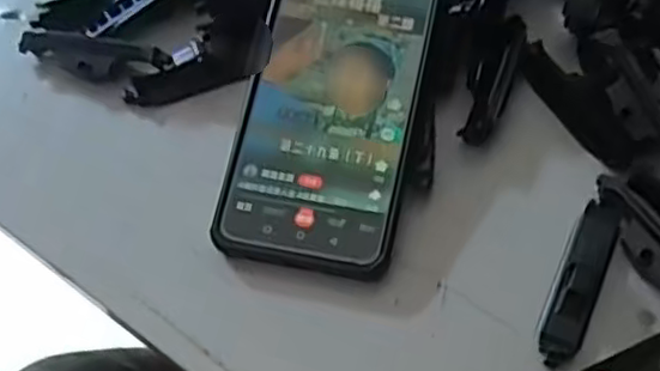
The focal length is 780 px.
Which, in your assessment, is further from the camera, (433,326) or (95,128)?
(95,128)

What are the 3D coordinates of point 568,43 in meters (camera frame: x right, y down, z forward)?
(0.123, -0.072, 0.405)

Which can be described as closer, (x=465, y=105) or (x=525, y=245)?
(x=525, y=245)

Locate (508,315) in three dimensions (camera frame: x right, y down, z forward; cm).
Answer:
(7.7, 5.6, 33.0)

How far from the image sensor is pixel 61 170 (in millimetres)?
381

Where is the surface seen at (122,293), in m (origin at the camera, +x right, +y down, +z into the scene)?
(-0.091, 0.048, 0.341)

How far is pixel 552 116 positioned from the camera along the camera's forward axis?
384mm

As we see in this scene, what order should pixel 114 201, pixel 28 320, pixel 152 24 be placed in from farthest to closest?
pixel 28 320 > pixel 152 24 > pixel 114 201

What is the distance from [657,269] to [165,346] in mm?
212

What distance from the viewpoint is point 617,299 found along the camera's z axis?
1.078 ft

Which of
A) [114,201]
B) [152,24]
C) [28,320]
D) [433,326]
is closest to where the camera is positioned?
[433,326]

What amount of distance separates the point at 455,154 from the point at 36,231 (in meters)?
0.20

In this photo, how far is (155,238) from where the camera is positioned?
0.36 m

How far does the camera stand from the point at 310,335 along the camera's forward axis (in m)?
0.33

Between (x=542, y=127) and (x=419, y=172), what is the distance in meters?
0.07

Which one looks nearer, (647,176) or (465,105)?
(647,176)

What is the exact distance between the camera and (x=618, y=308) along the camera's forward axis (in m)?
0.33

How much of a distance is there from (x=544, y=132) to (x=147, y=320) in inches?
8.12

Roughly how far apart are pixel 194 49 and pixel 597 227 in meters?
0.21

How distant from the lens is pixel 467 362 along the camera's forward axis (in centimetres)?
31.9

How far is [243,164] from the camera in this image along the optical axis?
35.5 centimetres

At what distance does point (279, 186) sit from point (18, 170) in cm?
13.2

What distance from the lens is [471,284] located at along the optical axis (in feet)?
1.11
